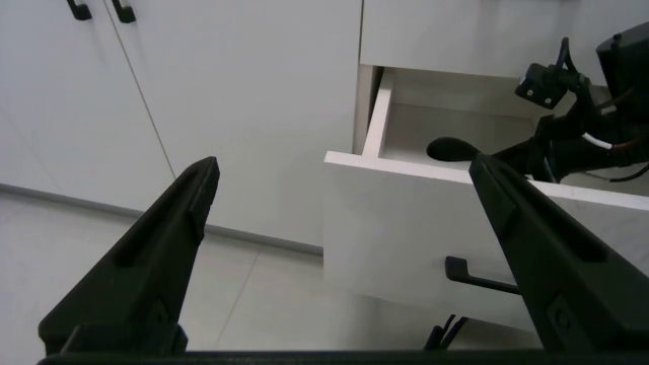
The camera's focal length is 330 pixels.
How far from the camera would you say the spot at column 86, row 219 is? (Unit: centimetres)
91.2cm.

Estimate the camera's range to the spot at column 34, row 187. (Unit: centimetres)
83.9cm.

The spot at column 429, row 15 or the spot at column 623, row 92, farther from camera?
The spot at column 429, row 15.

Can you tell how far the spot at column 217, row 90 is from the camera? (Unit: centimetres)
54.2cm.

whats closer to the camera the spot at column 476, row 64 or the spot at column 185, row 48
The spot at column 476, row 64.

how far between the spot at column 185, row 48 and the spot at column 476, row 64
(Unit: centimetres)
42.1cm.

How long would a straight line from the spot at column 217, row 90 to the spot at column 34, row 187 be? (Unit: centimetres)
64.6cm.

